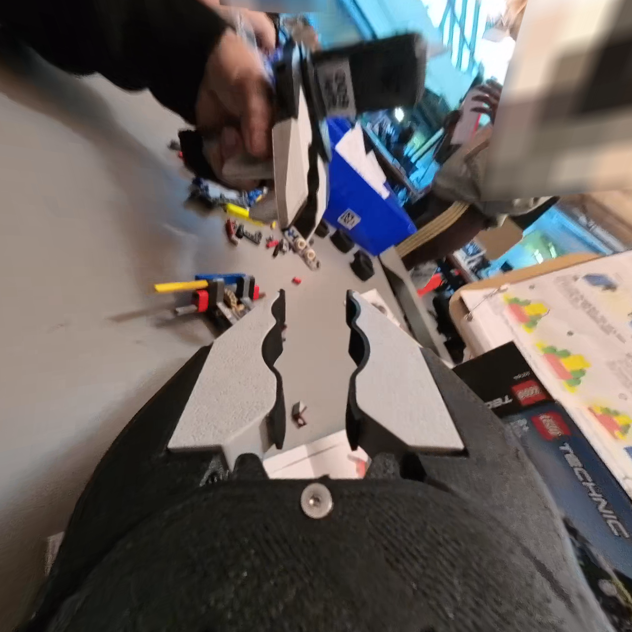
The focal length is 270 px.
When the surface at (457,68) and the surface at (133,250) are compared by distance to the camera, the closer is the surface at (133,250).
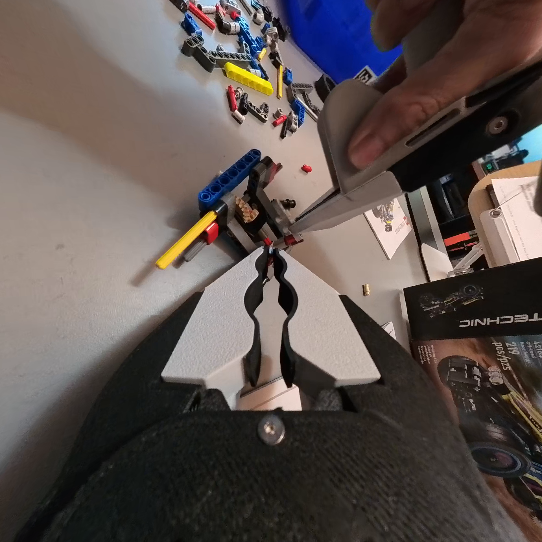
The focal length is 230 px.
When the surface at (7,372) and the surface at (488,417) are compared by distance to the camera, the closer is the surface at (7,372).
